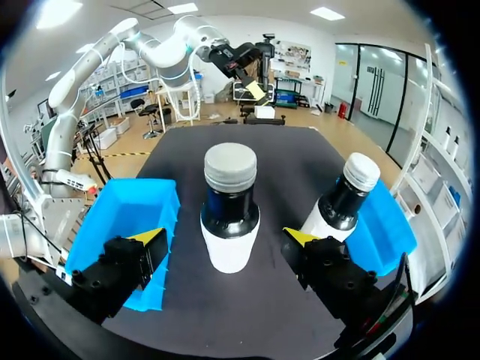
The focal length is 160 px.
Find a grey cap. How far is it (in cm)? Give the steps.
Location: (230, 161)
Edge pixels: (204, 167), (256, 167)
Apparent size = 256 - 204 = 52 px
True size ≈ 3.7 cm
Depth = focal length × true size / apparent size = 160 × 3.7 / 52 = 11.4 cm
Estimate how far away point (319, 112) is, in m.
3.29
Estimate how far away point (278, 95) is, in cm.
338.8
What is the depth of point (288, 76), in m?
3.38
